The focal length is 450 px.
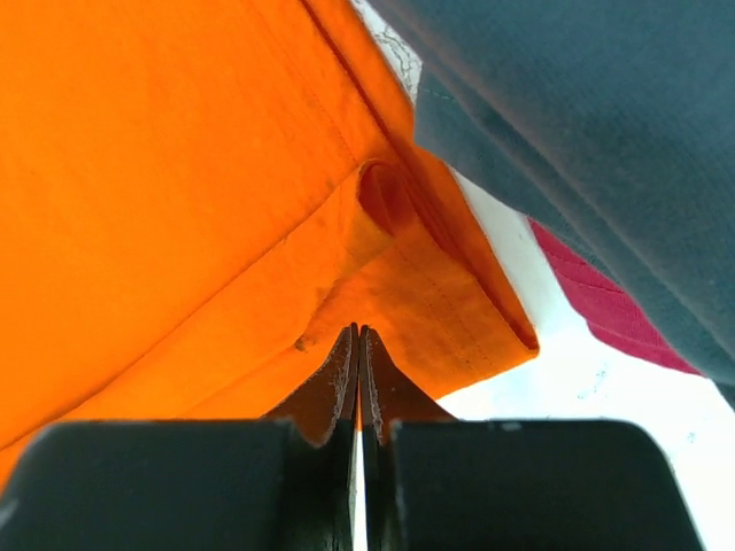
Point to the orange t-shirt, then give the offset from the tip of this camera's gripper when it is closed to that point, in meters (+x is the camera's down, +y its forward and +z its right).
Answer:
[173, 172], offset (-0.064, 0.039, -0.079)

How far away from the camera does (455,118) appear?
0.092 metres

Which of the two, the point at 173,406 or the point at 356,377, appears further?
the point at 173,406

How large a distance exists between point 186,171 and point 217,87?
37mm

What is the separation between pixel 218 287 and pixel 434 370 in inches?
3.87

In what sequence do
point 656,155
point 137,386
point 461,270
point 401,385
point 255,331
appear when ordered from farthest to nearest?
point 137,386 > point 255,331 > point 461,270 > point 401,385 > point 656,155

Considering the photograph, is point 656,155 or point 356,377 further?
point 356,377

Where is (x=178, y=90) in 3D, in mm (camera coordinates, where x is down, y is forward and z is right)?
(-74, 178, -74)

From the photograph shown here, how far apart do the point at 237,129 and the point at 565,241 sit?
133 mm

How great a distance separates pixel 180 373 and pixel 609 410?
174 millimetres

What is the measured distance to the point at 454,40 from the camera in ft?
0.173

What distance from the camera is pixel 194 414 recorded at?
212 mm

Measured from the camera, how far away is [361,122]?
0.156m

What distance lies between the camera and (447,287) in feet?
0.519

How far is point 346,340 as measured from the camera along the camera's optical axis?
13.1cm

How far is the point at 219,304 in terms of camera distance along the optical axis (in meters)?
0.191

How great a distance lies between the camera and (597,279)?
0.099 metres

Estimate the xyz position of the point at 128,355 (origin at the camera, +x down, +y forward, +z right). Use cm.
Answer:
(4.0, 22.4, -11.9)
